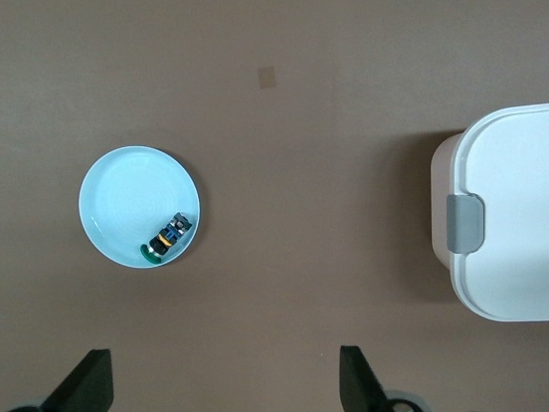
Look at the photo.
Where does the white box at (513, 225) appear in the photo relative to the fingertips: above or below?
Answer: above
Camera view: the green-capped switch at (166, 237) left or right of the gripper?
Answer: left
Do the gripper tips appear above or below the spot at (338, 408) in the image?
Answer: above
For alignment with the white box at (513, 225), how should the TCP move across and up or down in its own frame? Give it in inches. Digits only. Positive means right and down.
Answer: 11.3, -0.9
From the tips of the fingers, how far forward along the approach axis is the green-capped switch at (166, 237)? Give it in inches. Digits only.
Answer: 15.6
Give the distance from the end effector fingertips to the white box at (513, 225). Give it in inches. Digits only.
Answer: 14.9
